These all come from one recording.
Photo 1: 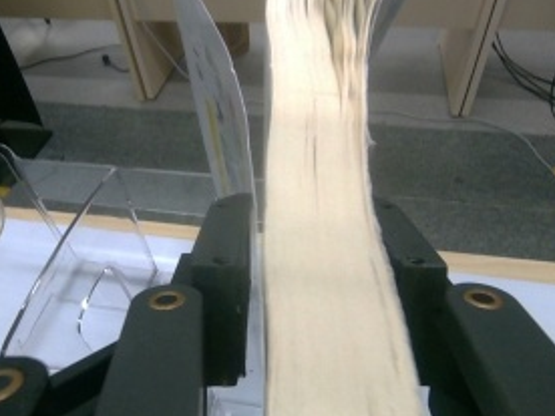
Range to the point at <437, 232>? 1.23 m.
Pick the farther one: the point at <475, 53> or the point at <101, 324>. The point at <475, 53>.
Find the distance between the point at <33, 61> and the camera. 1.95 m.
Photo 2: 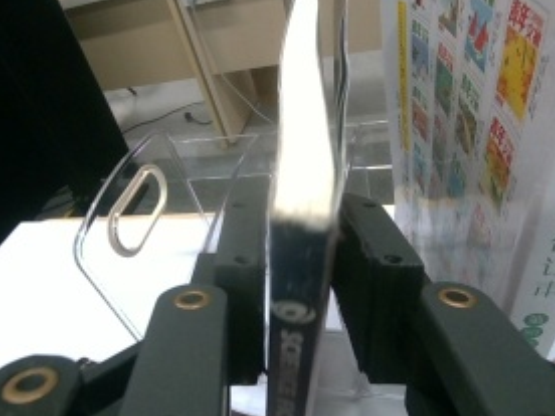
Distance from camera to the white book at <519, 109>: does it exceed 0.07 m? Yes.
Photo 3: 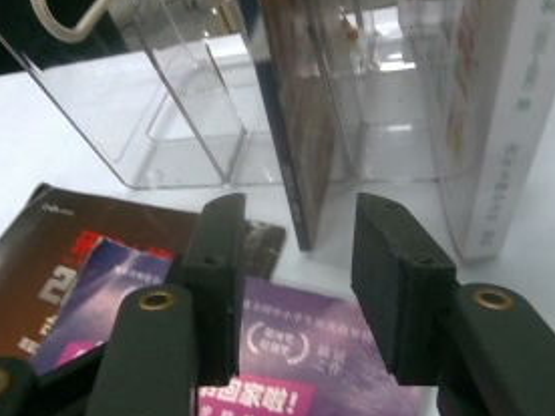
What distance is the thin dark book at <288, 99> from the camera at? 0.16 m.
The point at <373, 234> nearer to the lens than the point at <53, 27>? Yes.
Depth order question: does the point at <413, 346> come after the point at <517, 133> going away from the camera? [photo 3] No.
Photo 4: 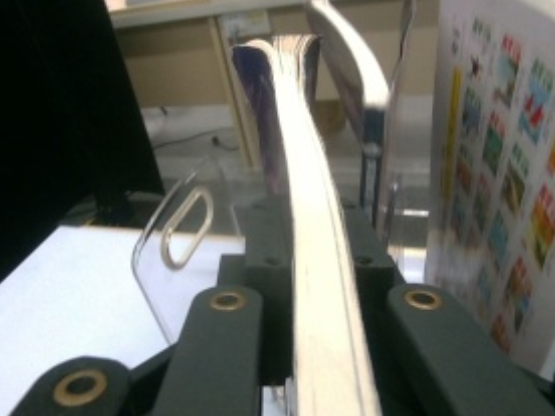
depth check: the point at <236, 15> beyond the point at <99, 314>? Yes.
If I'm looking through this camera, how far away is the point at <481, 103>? 0.23 m.
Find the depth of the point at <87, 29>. 1.25 m.
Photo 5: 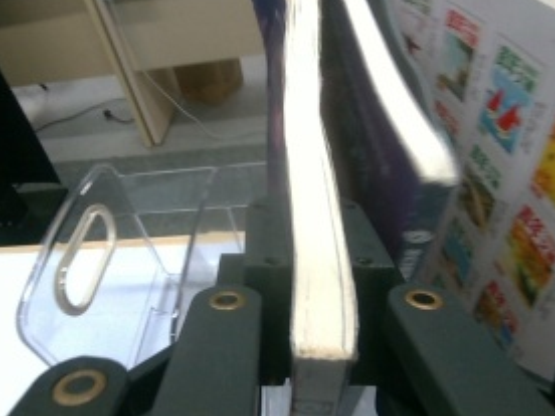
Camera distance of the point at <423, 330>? 0.06 m.
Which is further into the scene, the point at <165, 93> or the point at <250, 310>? The point at <165, 93>.
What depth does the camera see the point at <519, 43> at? 0.13 m.
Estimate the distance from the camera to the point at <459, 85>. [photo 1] 1.50 m.
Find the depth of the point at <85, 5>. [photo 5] 1.38 m.
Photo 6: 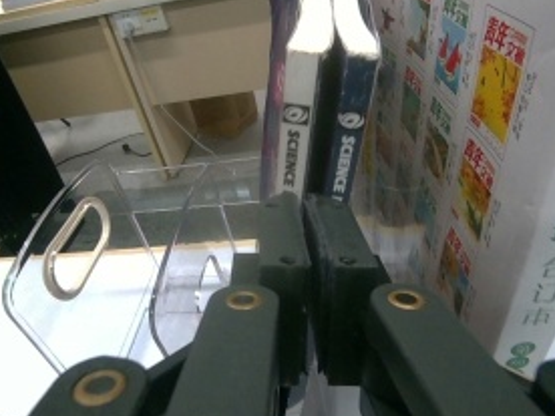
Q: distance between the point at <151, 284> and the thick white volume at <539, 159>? 0.37 m.
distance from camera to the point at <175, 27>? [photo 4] 1.55 m.
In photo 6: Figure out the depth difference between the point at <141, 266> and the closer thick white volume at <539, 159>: 0.34 m.
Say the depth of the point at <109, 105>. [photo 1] 1.67 m.
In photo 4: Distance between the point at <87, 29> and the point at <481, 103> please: 1.30 m.
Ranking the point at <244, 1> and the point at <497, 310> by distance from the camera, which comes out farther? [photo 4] The point at <244, 1>.
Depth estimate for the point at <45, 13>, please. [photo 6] 1.41 m.
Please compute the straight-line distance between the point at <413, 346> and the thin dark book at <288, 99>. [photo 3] 0.10 m.
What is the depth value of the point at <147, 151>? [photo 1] 1.48 m.
